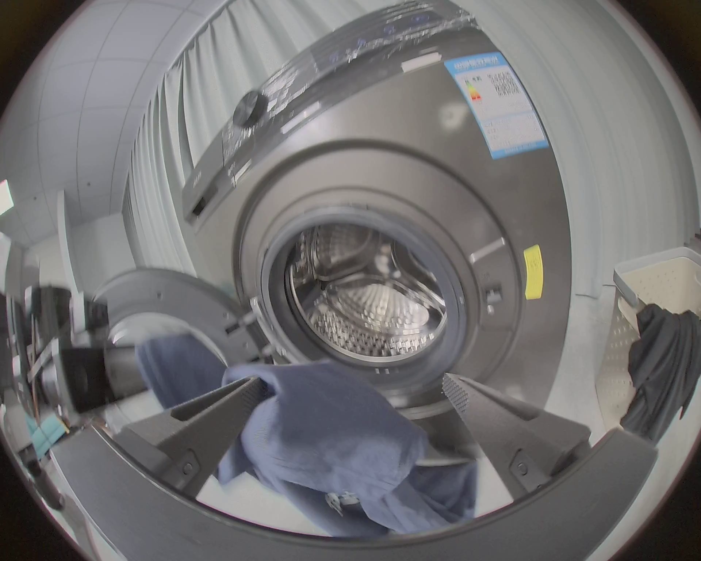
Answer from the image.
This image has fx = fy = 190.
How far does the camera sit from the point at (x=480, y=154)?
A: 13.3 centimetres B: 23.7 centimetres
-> A
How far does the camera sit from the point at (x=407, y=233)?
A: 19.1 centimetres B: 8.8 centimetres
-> A
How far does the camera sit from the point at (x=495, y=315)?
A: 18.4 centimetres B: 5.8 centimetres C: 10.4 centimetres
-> A
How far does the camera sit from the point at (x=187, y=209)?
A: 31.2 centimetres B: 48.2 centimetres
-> A
